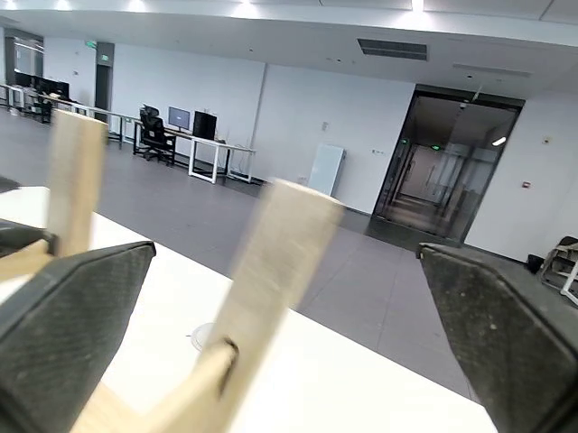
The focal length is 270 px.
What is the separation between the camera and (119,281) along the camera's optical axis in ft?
0.256

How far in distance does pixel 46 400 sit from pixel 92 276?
0.026 m

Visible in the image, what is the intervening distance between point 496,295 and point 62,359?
3.70 inches

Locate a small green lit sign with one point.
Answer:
(89,43)

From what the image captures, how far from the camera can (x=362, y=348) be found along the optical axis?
15.71 inches

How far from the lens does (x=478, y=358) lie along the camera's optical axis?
68 mm

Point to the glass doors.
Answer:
[433,185]

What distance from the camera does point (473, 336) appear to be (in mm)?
69

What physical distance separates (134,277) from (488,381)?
100 millimetres

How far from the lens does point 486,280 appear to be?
0.212 feet

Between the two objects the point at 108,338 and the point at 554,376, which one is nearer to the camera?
the point at 554,376

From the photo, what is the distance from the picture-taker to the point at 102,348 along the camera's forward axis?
70mm

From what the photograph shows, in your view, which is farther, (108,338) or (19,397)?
(108,338)

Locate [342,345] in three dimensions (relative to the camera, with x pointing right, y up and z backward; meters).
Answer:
(0.079, -0.163, -0.393)

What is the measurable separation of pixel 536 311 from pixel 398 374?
1.214 feet

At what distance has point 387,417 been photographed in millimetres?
298

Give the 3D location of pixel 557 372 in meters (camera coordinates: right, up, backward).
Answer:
(0.048, -0.025, -0.047)

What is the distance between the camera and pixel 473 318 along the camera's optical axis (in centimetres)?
6.9

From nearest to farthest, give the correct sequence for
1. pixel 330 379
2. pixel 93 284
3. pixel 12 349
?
pixel 12 349, pixel 93 284, pixel 330 379
